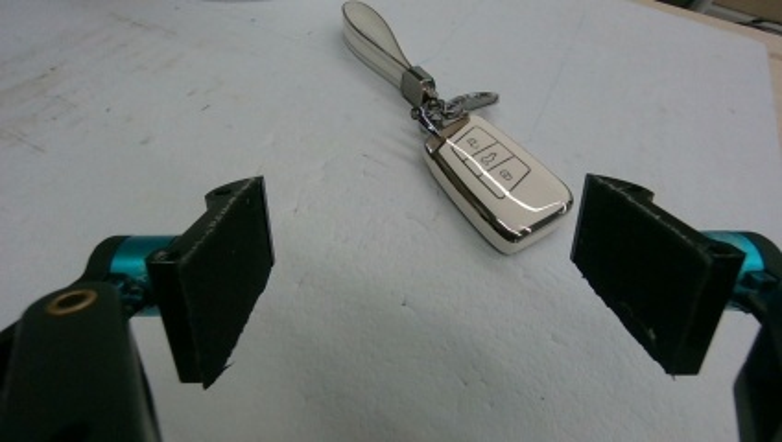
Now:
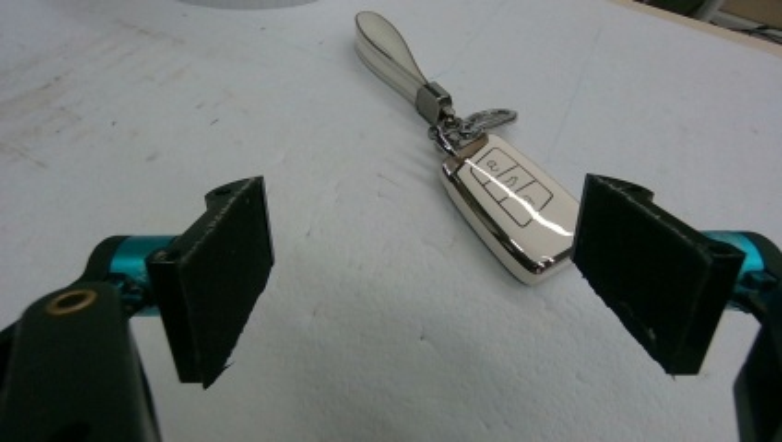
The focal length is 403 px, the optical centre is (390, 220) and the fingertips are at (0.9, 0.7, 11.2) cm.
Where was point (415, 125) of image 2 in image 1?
[400, 108]
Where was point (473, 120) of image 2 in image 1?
[456, 102]
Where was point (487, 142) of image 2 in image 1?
[468, 122]
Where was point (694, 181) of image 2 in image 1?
[672, 159]
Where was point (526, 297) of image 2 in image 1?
[505, 266]
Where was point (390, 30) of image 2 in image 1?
[376, 19]
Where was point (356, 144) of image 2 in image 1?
[343, 126]
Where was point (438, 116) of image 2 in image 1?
[421, 99]
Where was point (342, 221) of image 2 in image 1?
[328, 198]
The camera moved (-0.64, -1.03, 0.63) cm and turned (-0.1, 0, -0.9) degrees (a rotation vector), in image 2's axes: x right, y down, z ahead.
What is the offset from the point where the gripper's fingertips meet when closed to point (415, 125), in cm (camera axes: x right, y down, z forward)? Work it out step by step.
Match in image 1: (400, 108)
Lens distortion: small
Corrected for the turn = (400, 108) rotated by (0.1, 0, 0.9) degrees = (402, 107)
Disparity in y = 107 − 125 = -18 px
Pixels from centre = 107 − 220 = -113 px
Depth = (focal length × move down − pixels from centre × move ahead) / disparity = (403 × (-1.03) − (-113) × 0.63) / (-18) = (-415.09 − (-71.19)) / (-18) = -343.9 / (-18) = 19.1 cm
Right of the camera = (x − centre x) × depth / focal length = (415 − 390) × 19.1 / 403 = 1.2 cm
Down from the camera = (y − centre y) × depth / focal length = (125 − 220) × 19.1 / 403 = -4.5 cm
Offset = (right, down, depth) − fingertips = (1.2, -4.5, 19.1) − (0.9, 0.7, 11.2) = (0.3, -5.2, 7.9) cm
Is that point where the fingertips would close? no
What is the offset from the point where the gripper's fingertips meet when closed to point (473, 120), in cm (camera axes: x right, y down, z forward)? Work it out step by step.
Match in image 1: (456, 102)
Lens distortion: small
Corrected for the turn = (456, 102) rotated by (0.1, 0, 0.9) degrees = (458, 102)
Disparity in y = 102 − 120 = -18 px
Pixels from centre = 102 − 220 = -118 px
Depth = (focal length × move down − pixels from centre × move ahead) / disparity = (403 × (-1.03) − (-118) × 0.63) / (-18) = (-415.09 − (-74.34)) / (-18) = -340.75 / (-18) = 18.9 cm
Right of the camera = (x − centre x) × depth / focal length = (473 − 390) × 18.9 / 403 = 3.9 cm
Down from the camera = (y − centre y) × depth / focal length = (120 − 220) × 18.9 / 403 = -4.7 cm
Offset = (right, down, depth) − fingertips = (3.9, -4.7, 18.9) − (0.9, 0.7, 11.2) = (3.0, -5.4, 7.7) cm
Is that point where the fingertips would close? no
